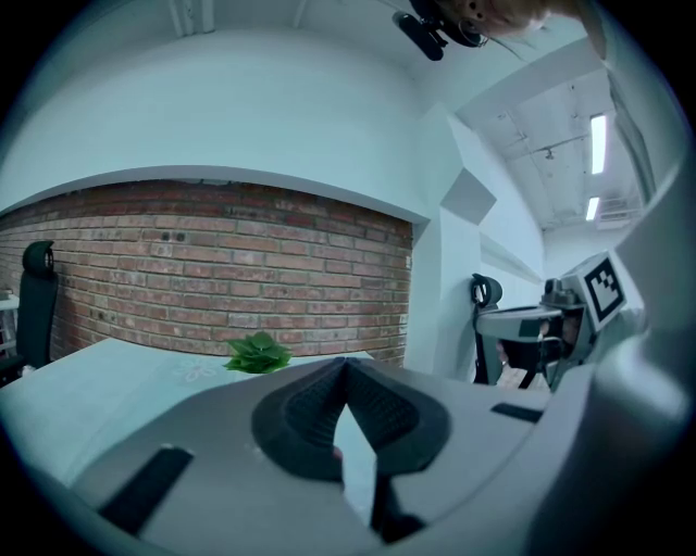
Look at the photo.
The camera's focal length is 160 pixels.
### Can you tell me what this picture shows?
A wide fisheye view past a gripper's dark fingers shows a white room with a pale table, a green leafy item, a brick wall and black chairs.

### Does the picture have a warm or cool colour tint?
A cool, bluish-green tint.

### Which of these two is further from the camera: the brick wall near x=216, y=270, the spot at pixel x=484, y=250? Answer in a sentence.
As for the brick wall near x=216, y=270 and the spot at pixel x=484, y=250, the farther away is the spot at pixel x=484, y=250.

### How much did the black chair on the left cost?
The photo can't tell me that.

